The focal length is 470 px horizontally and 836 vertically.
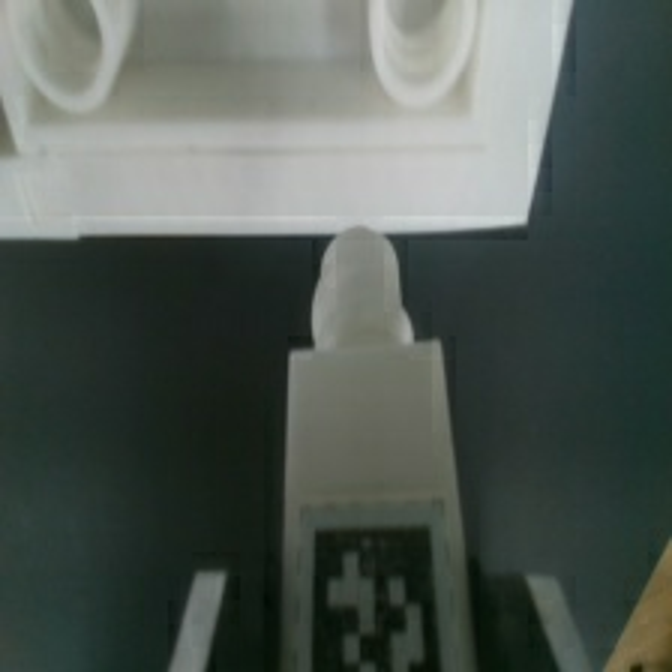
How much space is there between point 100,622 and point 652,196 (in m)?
0.392

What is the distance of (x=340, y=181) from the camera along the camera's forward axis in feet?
0.561

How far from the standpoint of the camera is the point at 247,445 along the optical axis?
0.279m

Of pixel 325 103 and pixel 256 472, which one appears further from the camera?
pixel 256 472

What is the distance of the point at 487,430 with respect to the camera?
274mm

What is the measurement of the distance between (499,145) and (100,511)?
0.888ft

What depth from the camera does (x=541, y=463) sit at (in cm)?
28.5

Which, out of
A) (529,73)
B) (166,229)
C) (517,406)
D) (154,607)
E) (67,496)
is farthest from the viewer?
(154,607)

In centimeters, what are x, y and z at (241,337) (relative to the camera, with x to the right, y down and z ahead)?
(-5.1, 0.2, 24.3)

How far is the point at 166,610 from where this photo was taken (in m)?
0.359

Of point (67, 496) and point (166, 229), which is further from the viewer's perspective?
point (67, 496)

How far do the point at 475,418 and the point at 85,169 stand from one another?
204 millimetres

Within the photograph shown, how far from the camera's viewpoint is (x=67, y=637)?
37.7 cm

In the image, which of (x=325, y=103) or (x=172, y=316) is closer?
(x=325, y=103)

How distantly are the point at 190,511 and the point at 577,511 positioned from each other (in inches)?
9.77

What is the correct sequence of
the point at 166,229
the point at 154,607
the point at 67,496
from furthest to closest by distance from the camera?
1. the point at 154,607
2. the point at 67,496
3. the point at 166,229

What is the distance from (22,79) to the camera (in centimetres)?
15.8

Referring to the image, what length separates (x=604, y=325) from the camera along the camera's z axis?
0.240 m

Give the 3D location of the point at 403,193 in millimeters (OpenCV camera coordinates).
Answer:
(23, -28, 174)

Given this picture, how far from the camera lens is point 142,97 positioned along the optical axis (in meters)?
0.169

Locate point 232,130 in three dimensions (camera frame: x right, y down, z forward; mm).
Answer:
(-37, -39, 163)

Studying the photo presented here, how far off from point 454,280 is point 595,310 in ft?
0.236

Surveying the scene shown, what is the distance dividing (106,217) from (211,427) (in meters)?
0.111
